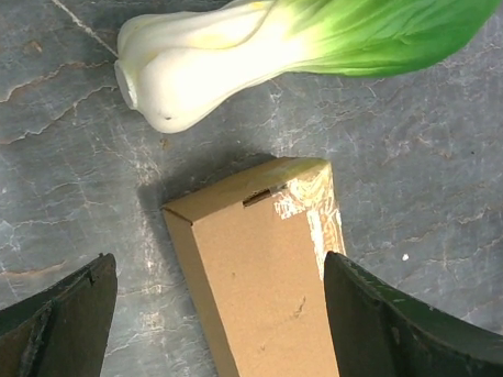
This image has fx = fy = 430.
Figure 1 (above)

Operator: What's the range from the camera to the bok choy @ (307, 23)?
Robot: roughly 22.7 cm
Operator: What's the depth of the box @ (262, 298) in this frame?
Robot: roughly 25.0 cm
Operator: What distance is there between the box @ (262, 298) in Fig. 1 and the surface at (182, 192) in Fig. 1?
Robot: roughly 8.2 cm
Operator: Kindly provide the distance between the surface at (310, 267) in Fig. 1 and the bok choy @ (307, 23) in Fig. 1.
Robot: roughly 13.8 cm
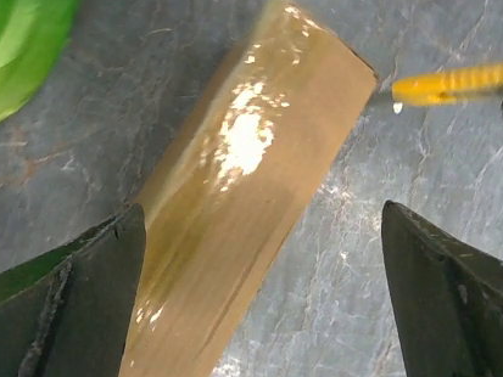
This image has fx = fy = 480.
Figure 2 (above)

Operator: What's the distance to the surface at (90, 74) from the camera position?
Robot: roughly 25.0 cm
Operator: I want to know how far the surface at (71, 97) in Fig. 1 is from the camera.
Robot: roughly 22.9 cm
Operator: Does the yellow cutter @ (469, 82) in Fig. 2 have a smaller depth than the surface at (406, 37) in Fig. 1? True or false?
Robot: true
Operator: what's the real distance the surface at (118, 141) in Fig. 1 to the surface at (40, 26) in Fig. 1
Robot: roughly 7.0 cm
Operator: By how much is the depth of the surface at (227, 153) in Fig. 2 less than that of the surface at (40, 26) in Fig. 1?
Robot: 4.3 cm
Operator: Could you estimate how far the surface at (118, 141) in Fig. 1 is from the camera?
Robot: roughly 24.5 cm
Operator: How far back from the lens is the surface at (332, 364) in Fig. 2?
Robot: roughly 29.4 cm
